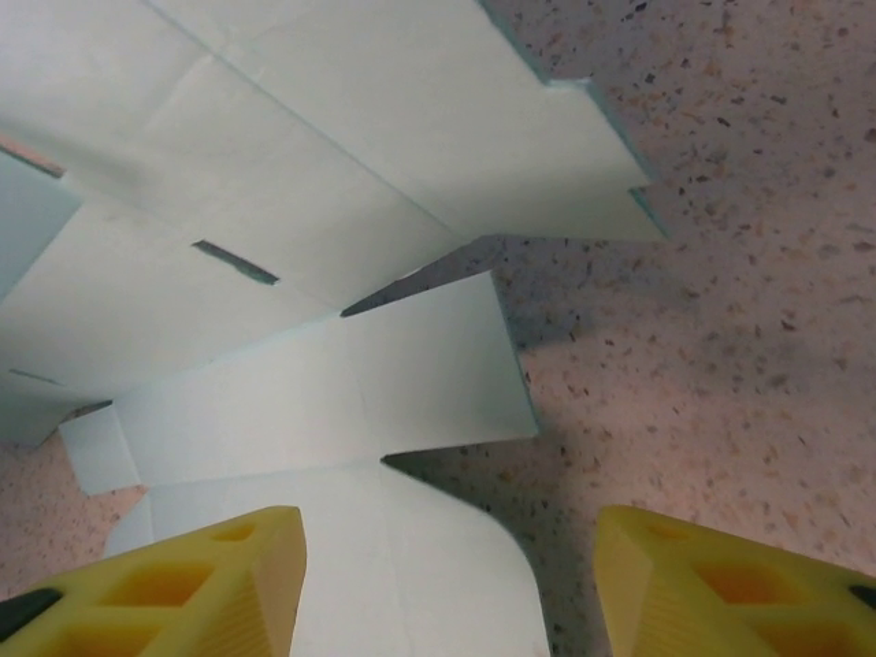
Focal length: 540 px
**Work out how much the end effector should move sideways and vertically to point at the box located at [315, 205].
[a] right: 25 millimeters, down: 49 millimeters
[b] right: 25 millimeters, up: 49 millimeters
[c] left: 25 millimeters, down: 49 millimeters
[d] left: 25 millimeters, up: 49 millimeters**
d

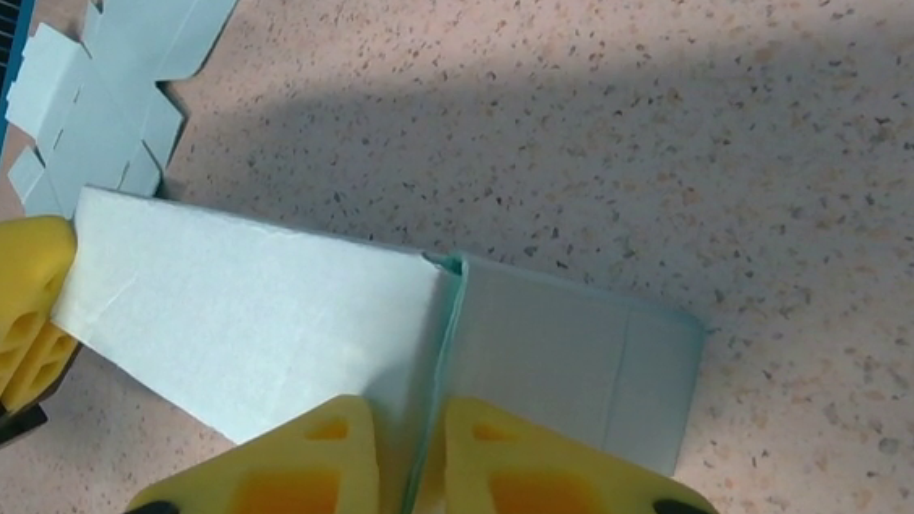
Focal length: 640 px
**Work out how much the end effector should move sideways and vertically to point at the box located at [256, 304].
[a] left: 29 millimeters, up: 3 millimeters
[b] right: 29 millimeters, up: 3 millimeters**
a

